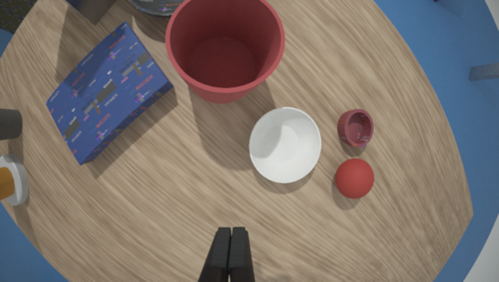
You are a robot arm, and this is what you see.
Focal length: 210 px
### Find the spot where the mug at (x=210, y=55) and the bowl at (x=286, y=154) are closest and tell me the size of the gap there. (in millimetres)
30 mm.

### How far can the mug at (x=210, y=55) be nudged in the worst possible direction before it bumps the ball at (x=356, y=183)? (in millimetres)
154 mm.

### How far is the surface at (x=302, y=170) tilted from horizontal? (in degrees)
58°.

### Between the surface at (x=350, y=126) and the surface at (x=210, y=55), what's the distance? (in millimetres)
218 mm.

